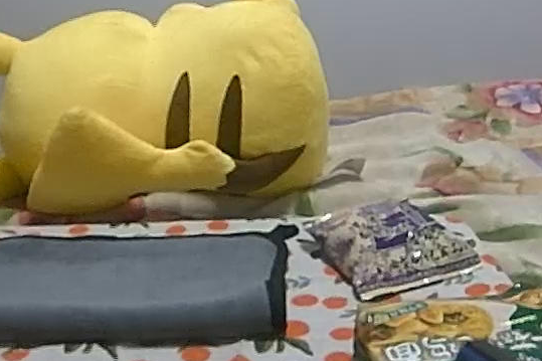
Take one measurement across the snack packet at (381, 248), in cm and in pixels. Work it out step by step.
True size ≈ 12.5 cm
Opposite edges: (327, 261), (462, 231)
Size in the image = √((462 − 327)² + (261 − 231)²) = 138 px
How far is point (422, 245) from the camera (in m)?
0.62
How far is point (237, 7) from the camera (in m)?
0.88
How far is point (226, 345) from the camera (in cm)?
53.2
